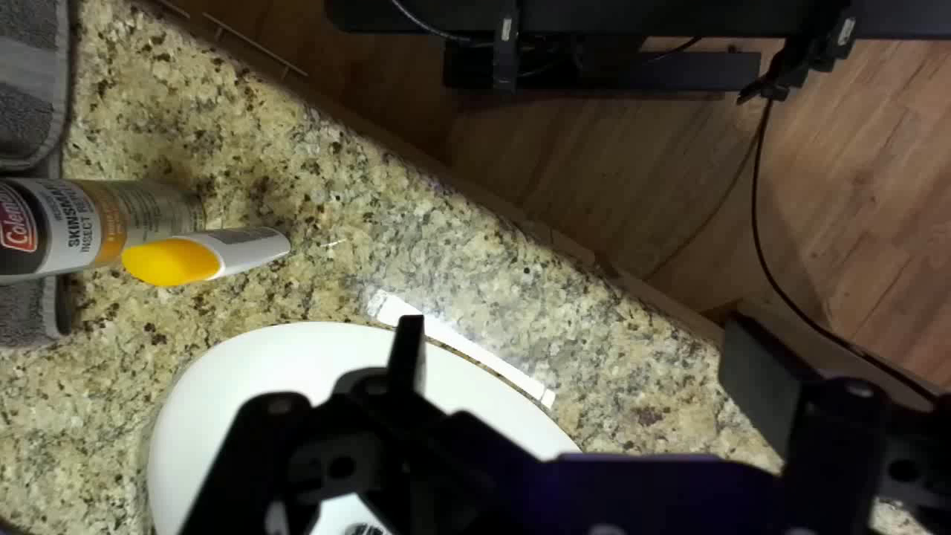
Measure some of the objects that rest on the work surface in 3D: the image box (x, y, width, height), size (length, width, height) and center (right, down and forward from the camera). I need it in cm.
yellow and white bottle: [122, 227, 168, 60]; [3.7, 2.4, 11.2]; [-15.1, -1.1, 33.0] cm

